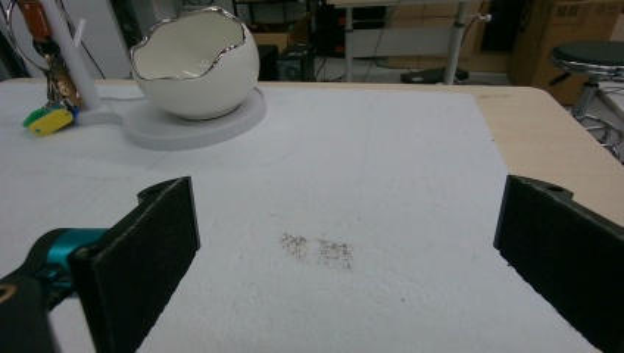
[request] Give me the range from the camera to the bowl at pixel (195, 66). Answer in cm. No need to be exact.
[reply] That's 40 centimeters.
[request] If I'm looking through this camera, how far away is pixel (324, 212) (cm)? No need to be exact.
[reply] Depth: 24 centimeters.
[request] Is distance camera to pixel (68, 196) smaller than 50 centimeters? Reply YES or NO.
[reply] YES
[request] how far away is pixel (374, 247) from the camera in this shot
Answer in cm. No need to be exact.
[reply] It's roughly 21 centimeters from the lens.
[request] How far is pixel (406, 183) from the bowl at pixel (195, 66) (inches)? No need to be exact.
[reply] Approximately 12 inches.
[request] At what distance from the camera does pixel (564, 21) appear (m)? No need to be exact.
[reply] 1.58 meters.
